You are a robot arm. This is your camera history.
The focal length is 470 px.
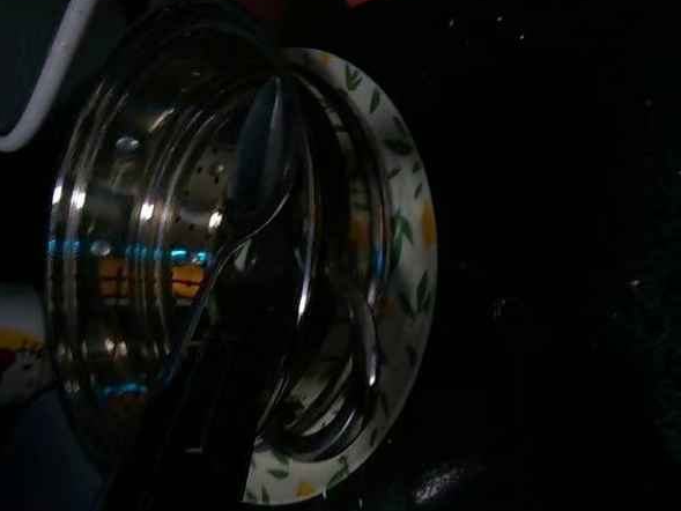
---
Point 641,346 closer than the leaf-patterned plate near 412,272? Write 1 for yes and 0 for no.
1
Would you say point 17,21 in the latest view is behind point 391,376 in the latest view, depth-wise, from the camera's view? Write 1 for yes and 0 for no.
1
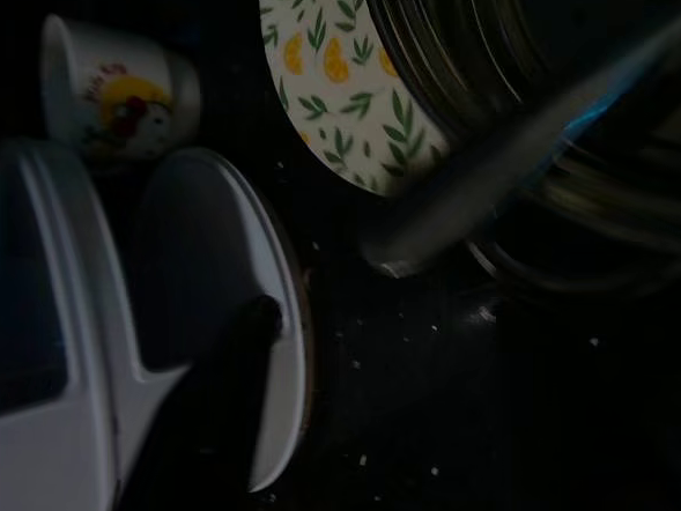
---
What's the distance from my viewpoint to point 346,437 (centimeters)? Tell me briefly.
About 23.9 cm from the camera.
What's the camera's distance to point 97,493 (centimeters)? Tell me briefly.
Roughly 17.4 cm from the viewpoint.
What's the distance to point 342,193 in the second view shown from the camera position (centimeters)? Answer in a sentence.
It's roughly 23.0 cm from the lens.
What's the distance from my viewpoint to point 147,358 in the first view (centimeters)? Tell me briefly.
Estimated at 19.0 cm.
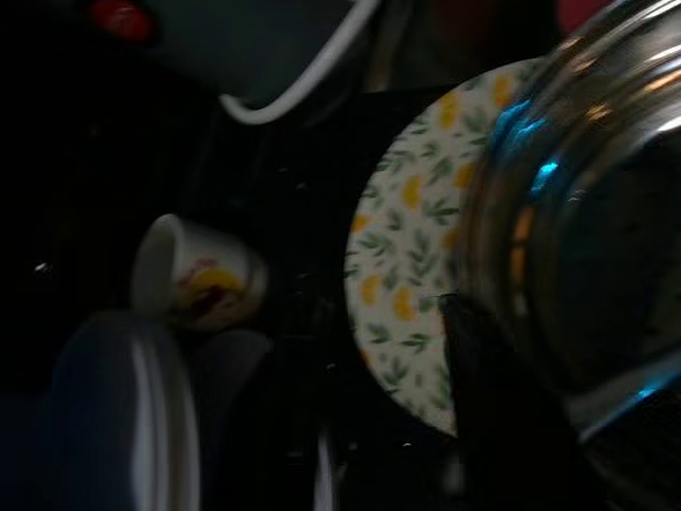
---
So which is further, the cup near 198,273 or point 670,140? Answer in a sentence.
I'd go with the cup near 198,273.
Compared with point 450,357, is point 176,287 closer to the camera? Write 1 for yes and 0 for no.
0
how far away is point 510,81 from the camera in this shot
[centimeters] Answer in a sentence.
The depth is 25.7 cm.
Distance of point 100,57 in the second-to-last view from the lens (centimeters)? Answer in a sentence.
It's about 26.7 cm away.
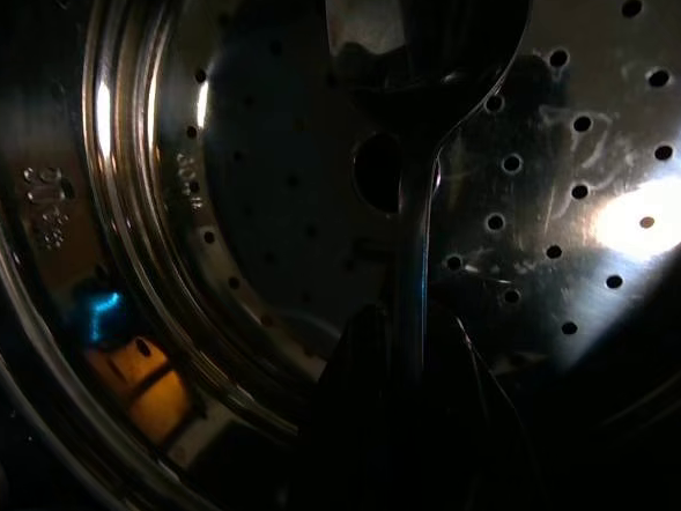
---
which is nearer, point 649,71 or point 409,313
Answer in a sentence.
Point 409,313 is nearer the lens.
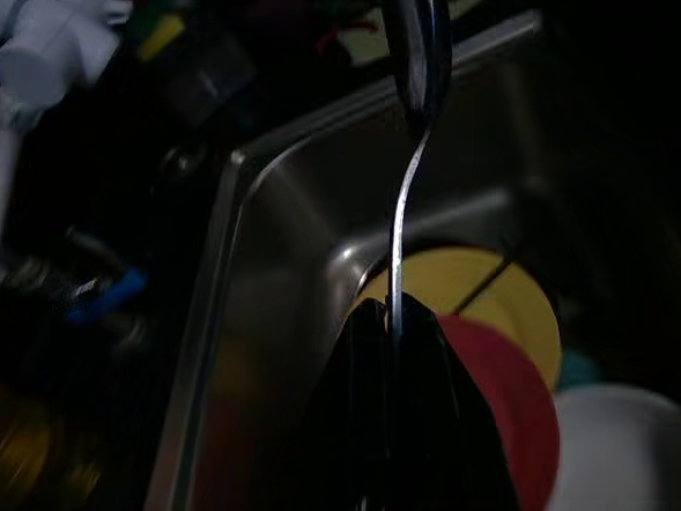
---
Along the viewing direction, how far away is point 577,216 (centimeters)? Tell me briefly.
46.4 cm, roughly.
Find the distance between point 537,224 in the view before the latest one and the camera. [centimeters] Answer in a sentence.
The camera is 13.8 cm from point 537,224 in the view before the latest one.
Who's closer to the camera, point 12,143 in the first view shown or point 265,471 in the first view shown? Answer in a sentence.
The nearer one is point 265,471 in the first view shown.
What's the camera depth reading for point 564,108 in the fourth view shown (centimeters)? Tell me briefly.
13.9 cm from the camera.
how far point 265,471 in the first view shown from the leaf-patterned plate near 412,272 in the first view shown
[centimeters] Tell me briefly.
10.4 cm or so.
